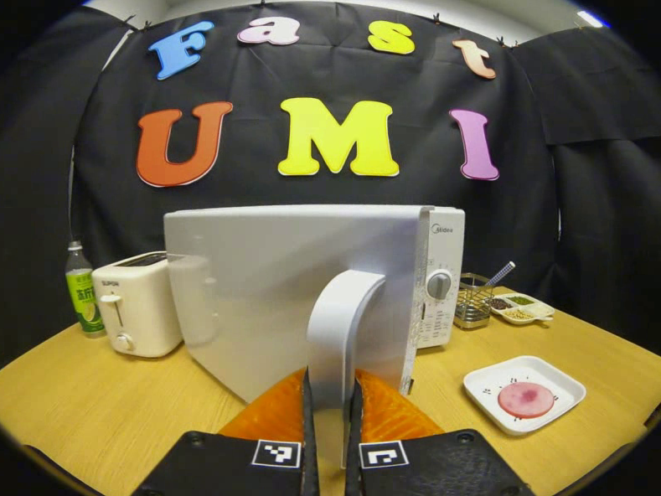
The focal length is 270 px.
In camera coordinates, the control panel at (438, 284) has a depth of 13 inches.
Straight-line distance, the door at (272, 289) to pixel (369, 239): 3 inches.
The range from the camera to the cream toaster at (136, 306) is 12 inches.
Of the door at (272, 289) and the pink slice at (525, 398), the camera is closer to the door.
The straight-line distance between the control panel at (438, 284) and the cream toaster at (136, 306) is 17 inches.
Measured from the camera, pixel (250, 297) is 6 inches away.
